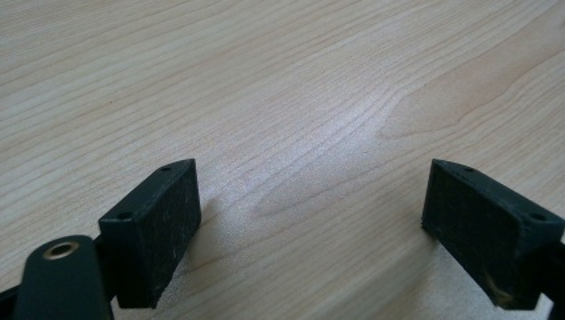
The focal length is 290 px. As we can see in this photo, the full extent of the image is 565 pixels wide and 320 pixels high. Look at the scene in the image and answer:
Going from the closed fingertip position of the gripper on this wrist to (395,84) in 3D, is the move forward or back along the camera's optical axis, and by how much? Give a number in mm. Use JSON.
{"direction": "forward", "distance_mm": 20}

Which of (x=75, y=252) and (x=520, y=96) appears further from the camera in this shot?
(x=520, y=96)

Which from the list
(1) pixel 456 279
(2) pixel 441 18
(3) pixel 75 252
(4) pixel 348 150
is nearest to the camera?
(3) pixel 75 252

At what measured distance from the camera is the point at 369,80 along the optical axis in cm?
13.4

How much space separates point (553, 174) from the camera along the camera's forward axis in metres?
0.112

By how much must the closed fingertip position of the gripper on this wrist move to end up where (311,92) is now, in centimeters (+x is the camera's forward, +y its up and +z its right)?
(1.8, 3.7, 0.3)

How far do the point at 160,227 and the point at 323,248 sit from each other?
0.180ft

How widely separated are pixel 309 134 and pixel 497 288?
78 millimetres

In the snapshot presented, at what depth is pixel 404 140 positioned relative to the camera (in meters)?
0.119

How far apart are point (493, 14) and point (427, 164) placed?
0.357ft

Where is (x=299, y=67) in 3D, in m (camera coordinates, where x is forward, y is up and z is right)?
(0.138, 0.044, 0.009)

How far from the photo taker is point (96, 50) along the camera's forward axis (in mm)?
143

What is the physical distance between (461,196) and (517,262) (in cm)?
1.9

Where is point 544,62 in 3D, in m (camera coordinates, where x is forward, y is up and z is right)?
(0.139, 0.047, 0.128)

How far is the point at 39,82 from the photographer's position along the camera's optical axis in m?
0.134

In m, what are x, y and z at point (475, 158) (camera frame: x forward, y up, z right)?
(0.115, 0.001, 0.078)

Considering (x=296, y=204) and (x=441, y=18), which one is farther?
(x=441, y=18)

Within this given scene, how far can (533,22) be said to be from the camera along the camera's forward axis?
15.3 centimetres

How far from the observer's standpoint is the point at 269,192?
0.109 metres

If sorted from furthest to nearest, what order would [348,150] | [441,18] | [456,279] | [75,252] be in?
[441,18] → [348,150] → [456,279] → [75,252]

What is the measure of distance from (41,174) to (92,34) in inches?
3.14

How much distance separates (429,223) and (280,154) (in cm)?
6.0

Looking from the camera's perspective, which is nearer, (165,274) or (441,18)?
(165,274)

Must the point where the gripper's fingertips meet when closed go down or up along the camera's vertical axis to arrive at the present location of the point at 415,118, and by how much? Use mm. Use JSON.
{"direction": "up", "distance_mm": 25}

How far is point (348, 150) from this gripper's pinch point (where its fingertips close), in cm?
2.0

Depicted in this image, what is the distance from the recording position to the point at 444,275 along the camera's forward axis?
3.76 inches

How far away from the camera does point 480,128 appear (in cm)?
12.2
